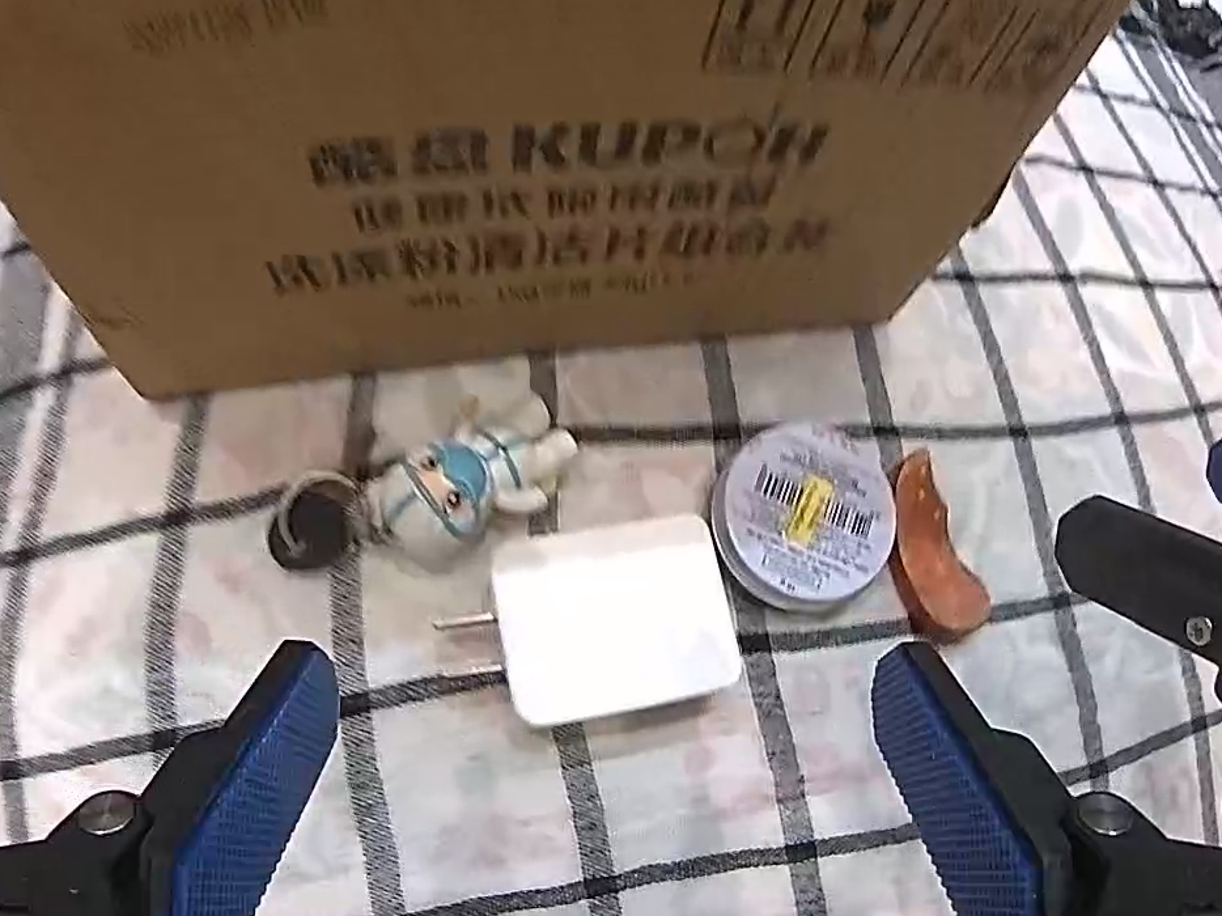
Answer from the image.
the round tin width, estimated:
5 centimetres
the cardboard box or the round tin in front:
The cardboard box
